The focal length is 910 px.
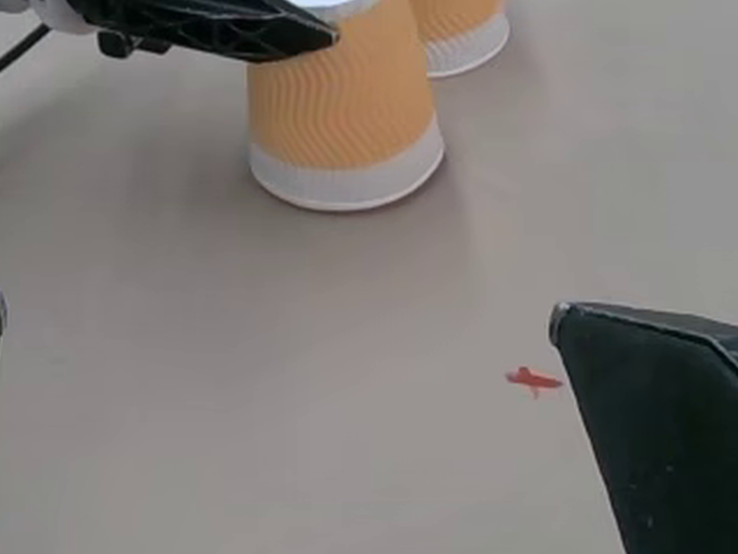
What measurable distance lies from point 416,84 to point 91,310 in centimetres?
15.3

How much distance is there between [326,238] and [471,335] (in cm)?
7.6

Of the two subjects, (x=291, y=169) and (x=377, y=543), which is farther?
(x=291, y=169)

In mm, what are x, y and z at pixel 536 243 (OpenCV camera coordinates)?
(61, -13, 358)

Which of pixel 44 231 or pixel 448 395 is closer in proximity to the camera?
pixel 448 395

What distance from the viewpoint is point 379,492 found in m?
0.285

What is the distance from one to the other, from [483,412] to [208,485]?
9.1 centimetres

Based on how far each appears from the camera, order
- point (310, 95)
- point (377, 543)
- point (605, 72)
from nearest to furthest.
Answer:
point (377, 543) → point (310, 95) → point (605, 72)

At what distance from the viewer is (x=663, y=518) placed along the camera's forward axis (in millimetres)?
89

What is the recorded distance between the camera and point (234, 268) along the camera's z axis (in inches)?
14.21

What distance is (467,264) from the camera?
13.88 inches

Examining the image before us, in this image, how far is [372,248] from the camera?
0.363 m

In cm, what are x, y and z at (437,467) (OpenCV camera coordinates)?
(2.0, 5.9, 29.1)

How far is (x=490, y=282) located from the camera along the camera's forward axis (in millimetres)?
345

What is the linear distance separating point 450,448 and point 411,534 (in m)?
0.032

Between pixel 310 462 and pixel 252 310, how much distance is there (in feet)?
0.237

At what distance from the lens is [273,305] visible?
0.344 meters

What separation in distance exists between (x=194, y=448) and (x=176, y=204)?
0.430ft

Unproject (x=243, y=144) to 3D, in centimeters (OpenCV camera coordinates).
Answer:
(-5.8, -6.1, 42.0)

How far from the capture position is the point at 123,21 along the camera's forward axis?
325mm

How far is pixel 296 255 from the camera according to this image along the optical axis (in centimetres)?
36.4

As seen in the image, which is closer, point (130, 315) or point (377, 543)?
point (377, 543)

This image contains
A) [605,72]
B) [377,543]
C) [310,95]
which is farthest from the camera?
[605,72]
